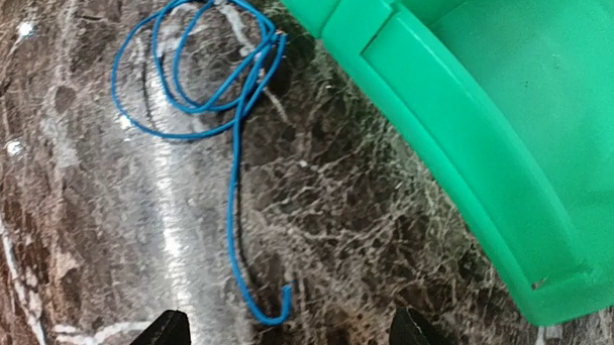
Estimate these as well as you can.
<question>How far must the jaws travel forward to reach the level of the green three-part bin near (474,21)? Tell me briefly.</question>
<answer>Still 8.0 cm.</answer>
<question>The green three-part bin sits on which side of the fingers, left or right? Tell me briefly.</question>
<answer>Hmm, right.</answer>
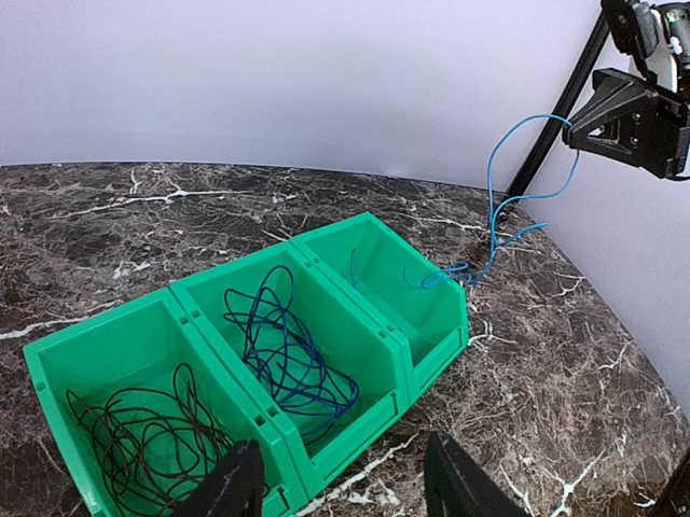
<question>How far must the jaws travel forward to reach the level of the green three-part bin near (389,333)? Tell me briefly.</question>
<answer>Still 17.8 cm.</answer>
<question>The green three-part bin sits on which side of the fingers, left or right? Tell me briefly.</question>
<answer>Hmm, right.</answer>
